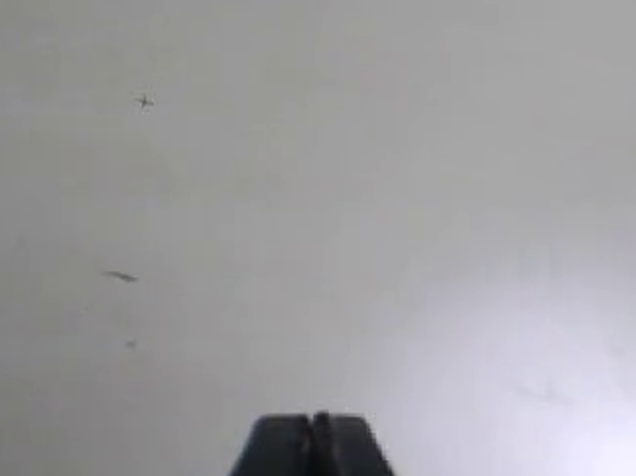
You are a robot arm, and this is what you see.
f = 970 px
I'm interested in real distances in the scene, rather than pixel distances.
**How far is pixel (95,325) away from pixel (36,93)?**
about 0.117 m

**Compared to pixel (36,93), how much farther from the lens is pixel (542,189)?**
about 0.252 m

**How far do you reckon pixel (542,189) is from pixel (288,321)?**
about 0.294 m

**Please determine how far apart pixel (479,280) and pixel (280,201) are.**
about 0.149 m

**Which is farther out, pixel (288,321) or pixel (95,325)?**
pixel (288,321)

